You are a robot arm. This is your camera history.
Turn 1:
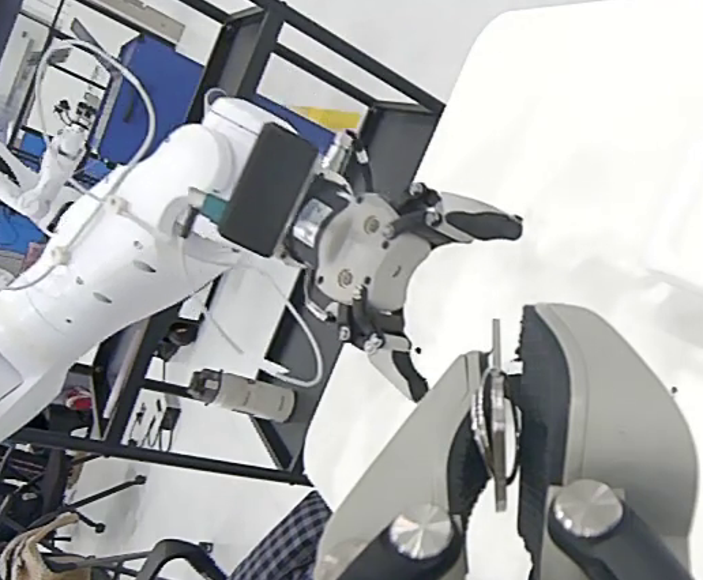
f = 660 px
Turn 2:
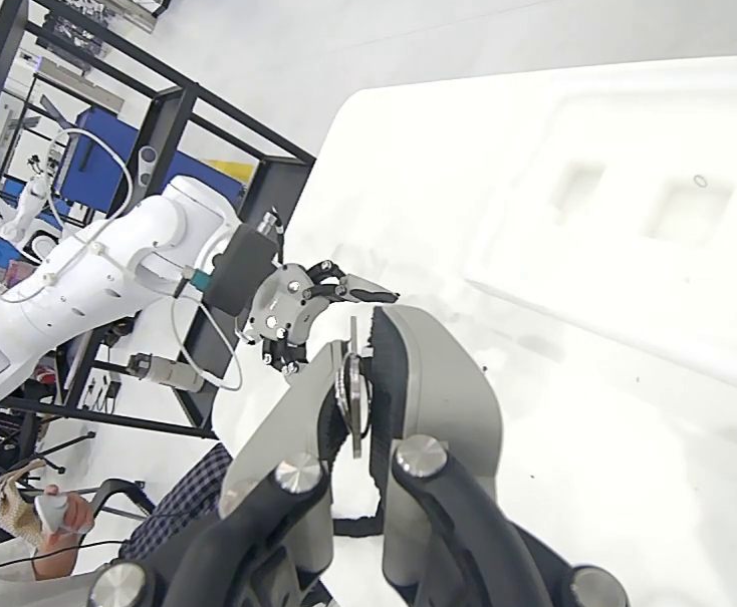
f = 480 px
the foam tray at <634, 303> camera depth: 0.332m
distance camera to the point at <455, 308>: 0.500m
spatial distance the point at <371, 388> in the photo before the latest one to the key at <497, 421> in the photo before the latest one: 0.651m
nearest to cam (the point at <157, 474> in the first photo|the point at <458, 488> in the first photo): the point at <458, 488> in the first photo
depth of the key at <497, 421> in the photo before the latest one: 0.106m
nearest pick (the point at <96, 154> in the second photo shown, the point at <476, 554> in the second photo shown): the point at <476, 554> in the second photo shown
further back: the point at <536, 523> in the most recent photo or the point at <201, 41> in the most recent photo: the point at <201, 41> in the most recent photo
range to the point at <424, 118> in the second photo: 0.616m
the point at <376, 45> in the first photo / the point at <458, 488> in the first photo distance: 2.629m
